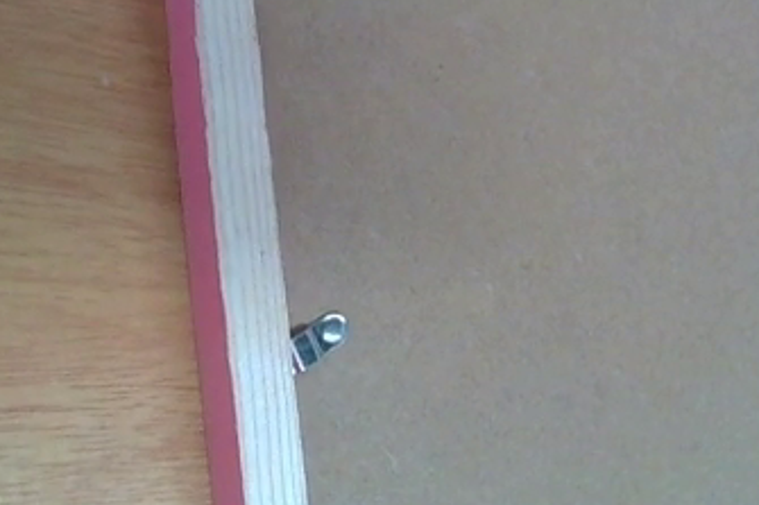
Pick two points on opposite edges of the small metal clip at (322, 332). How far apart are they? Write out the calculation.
True size ≈ 1.6 cm
Endpoints: (293, 353), (346, 317)
Apparent size = √((346 − 293)² + (353 − 317)²) = 64 px
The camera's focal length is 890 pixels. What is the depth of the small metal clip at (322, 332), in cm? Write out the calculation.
Depth = focal length × true size ÷ apparent size = 890 × 1.6 ÷ 64 = 22.2 cm
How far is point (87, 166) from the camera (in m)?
0.190
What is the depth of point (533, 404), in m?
0.243
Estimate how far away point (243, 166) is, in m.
0.199
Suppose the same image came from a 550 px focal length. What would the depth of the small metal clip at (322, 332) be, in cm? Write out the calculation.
Depth = focal length × true size ÷ apparent size = 550 × 1.6 ÷ 64 = 13.8 cm
